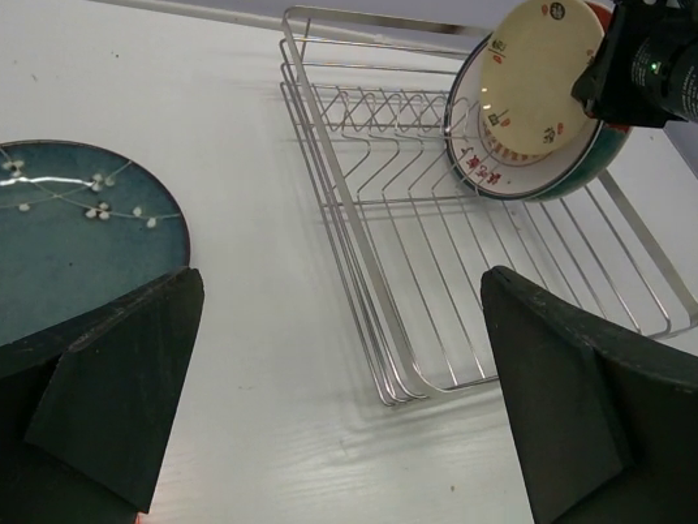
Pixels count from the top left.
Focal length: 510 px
Is the dark teal plate seen at x=46, y=237 still farther away than 6 centimeters along the line the tool tip is pointing?
(a) No (b) Yes
=> (b) Yes
If you want to line up with the dark teal plate seen at x=46, y=237, is it a left or a right move?
(a) left (b) right
=> (a) left
